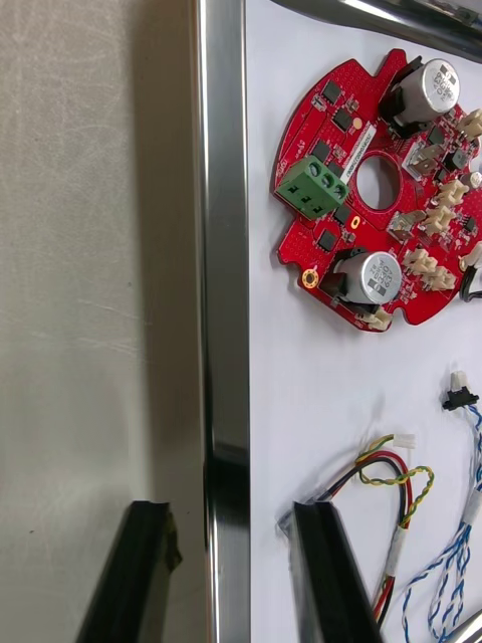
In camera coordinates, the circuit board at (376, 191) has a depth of 13.8 cm.
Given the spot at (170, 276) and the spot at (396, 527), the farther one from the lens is the spot at (396, 527).
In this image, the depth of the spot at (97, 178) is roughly 10.1 cm.
